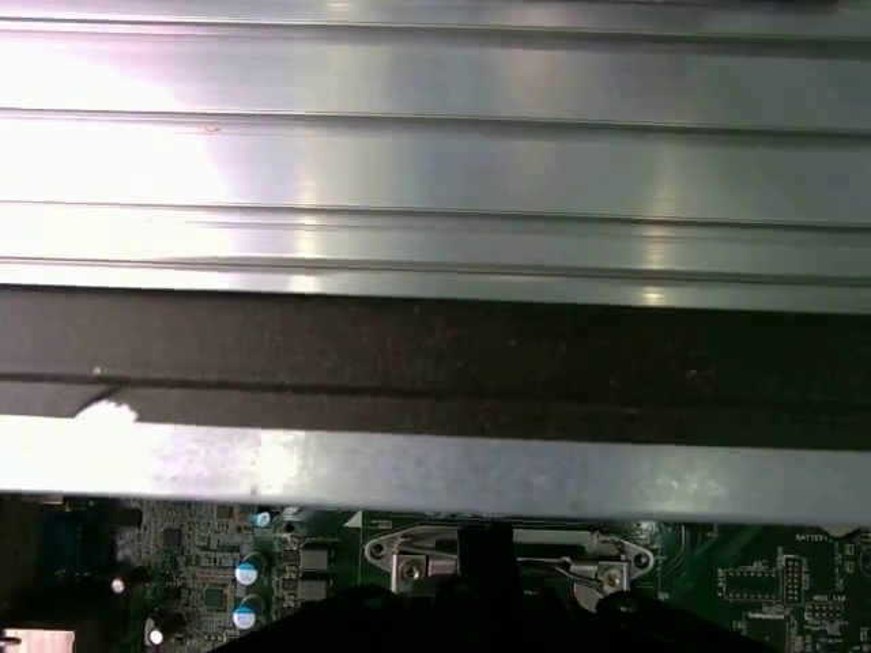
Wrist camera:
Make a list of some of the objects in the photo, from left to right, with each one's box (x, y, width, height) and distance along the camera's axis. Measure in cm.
- silver metal rail: [0, 0, 871, 313], 22.6 cm
- silver metal rail: [0, 416, 871, 108], 4.7 cm
- green circuit board: [117, 502, 754, 151], 19.0 cm

